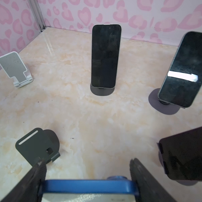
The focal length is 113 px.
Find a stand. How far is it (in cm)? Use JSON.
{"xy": [38, 146], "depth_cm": 24.3}
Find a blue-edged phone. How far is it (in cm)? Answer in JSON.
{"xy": [88, 188], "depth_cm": 7.2}
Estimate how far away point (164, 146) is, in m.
0.234
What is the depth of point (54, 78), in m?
0.428
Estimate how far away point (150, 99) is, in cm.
34.0
